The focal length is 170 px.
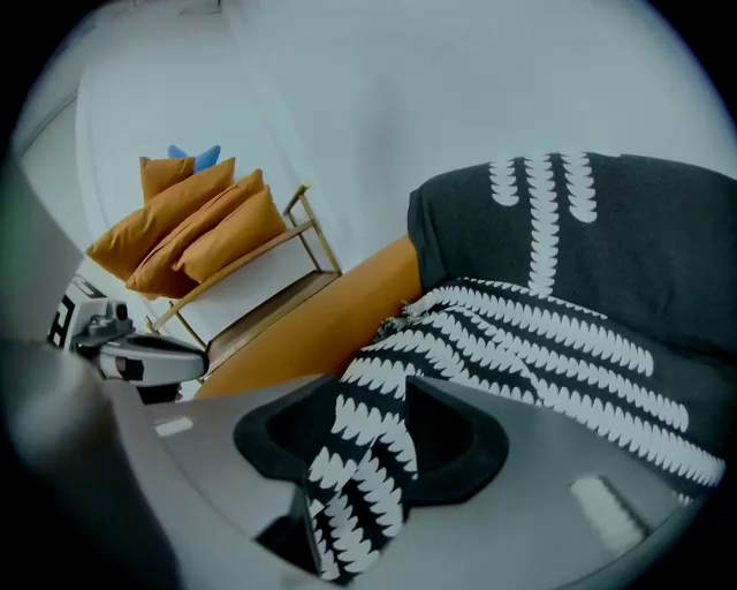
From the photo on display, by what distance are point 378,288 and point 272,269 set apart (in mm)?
662

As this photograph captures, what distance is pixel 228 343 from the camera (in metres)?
0.543

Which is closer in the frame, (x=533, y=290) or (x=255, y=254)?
(x=533, y=290)

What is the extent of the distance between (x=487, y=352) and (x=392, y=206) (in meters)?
0.471

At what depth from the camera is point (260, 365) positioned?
8.78 inches

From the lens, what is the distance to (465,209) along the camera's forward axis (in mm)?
299

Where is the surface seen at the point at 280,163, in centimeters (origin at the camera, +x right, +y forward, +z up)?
(-43.3, 65.4, 60.3)

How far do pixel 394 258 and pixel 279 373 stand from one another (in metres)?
0.298

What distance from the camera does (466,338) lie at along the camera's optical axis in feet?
0.868

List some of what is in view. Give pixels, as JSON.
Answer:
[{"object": "blanket", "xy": [357, 485]}]

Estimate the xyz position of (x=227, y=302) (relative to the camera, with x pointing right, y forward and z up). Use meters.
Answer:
(-0.669, 0.666, -0.053)

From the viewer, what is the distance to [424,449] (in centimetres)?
7.9

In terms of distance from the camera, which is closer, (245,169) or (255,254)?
(255,254)

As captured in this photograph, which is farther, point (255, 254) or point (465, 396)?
point (255, 254)

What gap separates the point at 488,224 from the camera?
27.6 cm

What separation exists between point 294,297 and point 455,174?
2.253ft

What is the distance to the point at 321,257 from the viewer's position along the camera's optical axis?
0.853 metres

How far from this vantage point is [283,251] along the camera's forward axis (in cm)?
77.3
